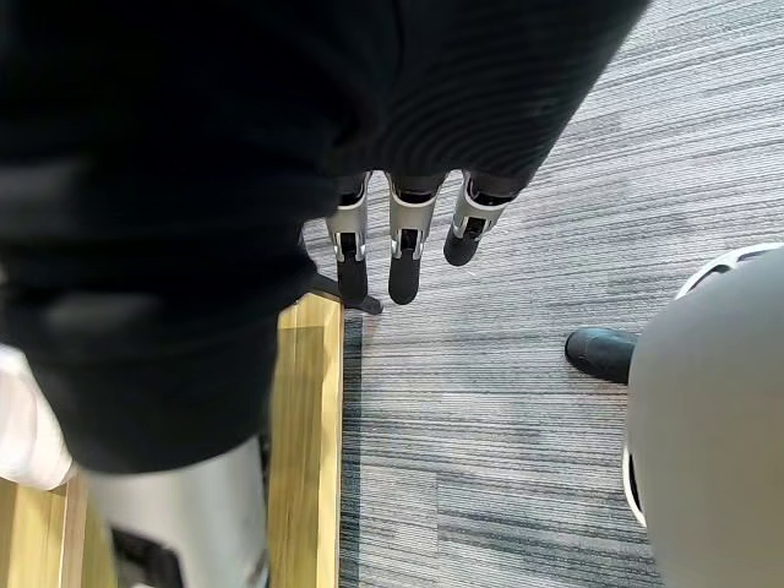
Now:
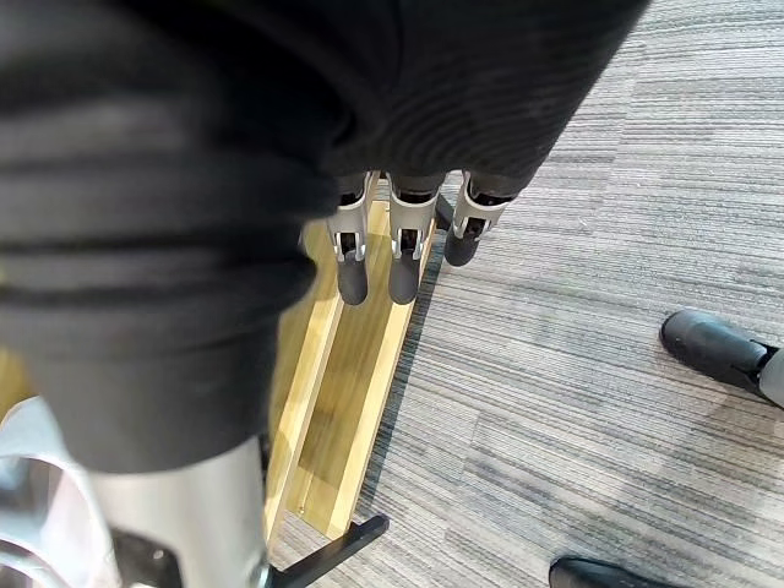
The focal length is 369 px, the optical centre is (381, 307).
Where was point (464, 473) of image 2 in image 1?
[440, 543]
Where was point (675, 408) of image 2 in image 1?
[602, 420]
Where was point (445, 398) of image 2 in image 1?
[401, 469]
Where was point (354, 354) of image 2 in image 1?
[297, 454]
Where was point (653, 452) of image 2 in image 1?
[599, 467]
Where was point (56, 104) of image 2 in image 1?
on the gripper
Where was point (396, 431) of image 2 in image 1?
[363, 519]
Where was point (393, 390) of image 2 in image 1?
[348, 475]
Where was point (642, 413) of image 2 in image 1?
[577, 432]
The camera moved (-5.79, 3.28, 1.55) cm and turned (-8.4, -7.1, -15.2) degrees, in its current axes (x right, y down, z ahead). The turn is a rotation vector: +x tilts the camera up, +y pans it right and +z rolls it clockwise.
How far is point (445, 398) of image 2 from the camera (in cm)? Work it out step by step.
Match in image 1: (401, 469)
Lens distortion: small
Corrected for the turn = (401, 469) rotated by (8.4, 7.1, 15.2) degrees = (410, 415)
Disparity in x = 410 - 445 = -35 px
Pixels from centre = 410 - 381 = 29 px
Depth = (focal length · move right - pixels from centre · move ahead) / disparity = (369 · (-5.79) - 29 · 1.55) / (-35) = (-2136.51 - 44.95) / (-35) = -2181.46 / (-35) = 62.3 cm
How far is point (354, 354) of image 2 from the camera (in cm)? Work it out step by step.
Match in image 1: (297, 454)
Lens distortion: small
Corrected for the turn = (297, 454) rotated by (8.4, 7.1, 15.2) degrees = (320, 373)
Disparity in x = 320 - 354 = -34 px
Pixels from centre = 320 - 381 = -61 px
Depth = (focal length · move right - pixels from centre · move ahead) / disparity = (369 · (-5.79) - (-61) · 1.55) / (-34) = (-2136.51 - (-94.55)) / (-34) = -2041.96 / (-34) = 60.1 cm
